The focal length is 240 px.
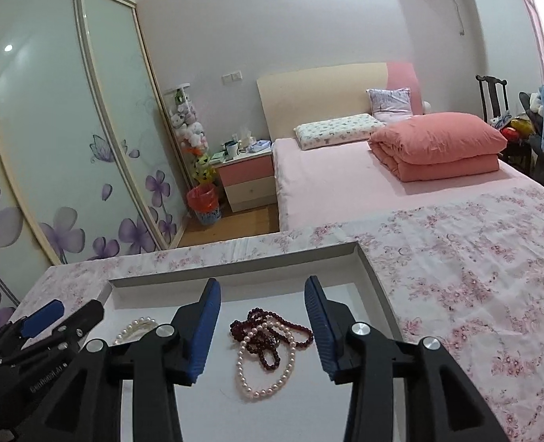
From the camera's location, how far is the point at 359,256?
0.792 ft

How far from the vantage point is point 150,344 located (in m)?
0.065

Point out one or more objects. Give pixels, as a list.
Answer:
- pink floral cloth [481, 266]

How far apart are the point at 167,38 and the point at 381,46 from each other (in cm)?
194.1

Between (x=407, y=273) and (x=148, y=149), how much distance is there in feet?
6.198

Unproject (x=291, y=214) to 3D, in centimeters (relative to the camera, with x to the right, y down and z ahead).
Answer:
(8.0, -2.5, 100.1)

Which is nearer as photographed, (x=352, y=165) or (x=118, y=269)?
(x=118, y=269)

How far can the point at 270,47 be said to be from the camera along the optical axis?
1702 millimetres

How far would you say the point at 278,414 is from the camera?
0.140 metres

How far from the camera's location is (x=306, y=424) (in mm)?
129

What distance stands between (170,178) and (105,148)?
774 millimetres

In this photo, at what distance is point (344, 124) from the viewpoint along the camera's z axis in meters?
1.695

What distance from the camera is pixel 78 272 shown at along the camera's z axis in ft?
1.262

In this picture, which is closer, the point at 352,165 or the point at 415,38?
the point at 352,165

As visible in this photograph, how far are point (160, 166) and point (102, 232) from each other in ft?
2.873

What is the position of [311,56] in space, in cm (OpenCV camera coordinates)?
(34.9, -141.2, 173.2)

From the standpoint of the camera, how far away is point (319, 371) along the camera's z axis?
166 millimetres

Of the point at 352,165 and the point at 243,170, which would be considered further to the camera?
the point at 243,170
